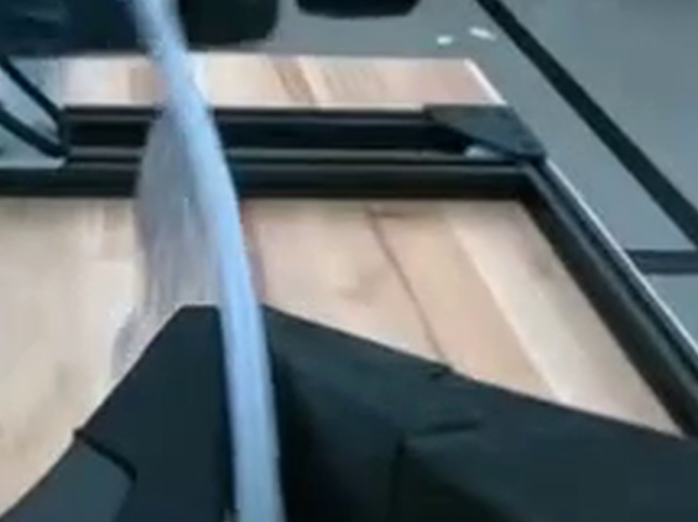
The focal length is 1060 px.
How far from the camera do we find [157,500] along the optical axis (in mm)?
64

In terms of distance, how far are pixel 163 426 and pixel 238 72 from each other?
0.685 metres

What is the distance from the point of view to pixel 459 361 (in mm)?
550

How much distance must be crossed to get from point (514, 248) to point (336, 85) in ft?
0.625

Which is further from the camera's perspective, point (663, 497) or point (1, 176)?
point (1, 176)

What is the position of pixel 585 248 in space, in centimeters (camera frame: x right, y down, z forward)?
(12.6, -0.9, 62.5)

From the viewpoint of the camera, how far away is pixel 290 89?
737mm

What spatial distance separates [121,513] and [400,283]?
53.2 centimetres

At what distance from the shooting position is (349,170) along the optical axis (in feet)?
2.108

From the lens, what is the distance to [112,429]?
74mm

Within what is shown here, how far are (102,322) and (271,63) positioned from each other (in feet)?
1.031

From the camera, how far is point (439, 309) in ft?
1.904

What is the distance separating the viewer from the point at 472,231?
64.7cm

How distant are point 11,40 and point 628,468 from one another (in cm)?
20.7

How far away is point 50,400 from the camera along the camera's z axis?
468 millimetres

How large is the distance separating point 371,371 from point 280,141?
585 mm

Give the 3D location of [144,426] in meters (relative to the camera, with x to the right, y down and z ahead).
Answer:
(-0.015, 0.012, 0.076)

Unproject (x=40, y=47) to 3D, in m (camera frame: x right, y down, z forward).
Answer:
(-0.070, -0.049, 0.231)

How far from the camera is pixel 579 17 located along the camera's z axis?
284.1cm
